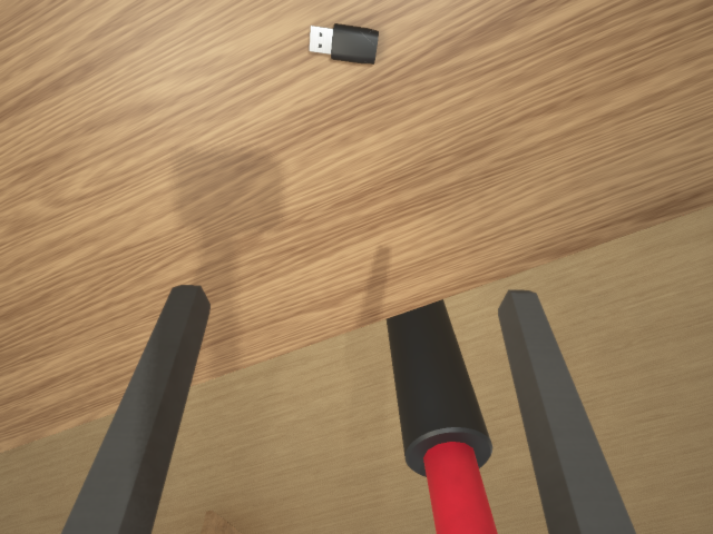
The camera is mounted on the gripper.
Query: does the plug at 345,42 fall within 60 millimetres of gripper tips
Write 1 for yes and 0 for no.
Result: 0
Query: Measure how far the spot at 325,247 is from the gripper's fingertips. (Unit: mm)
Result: 181 millimetres
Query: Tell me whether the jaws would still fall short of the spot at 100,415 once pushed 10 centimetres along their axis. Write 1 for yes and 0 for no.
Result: 0
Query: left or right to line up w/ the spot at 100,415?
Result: Left
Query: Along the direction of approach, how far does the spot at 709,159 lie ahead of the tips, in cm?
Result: 15.7 centimetres
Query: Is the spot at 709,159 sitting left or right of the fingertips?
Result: Right
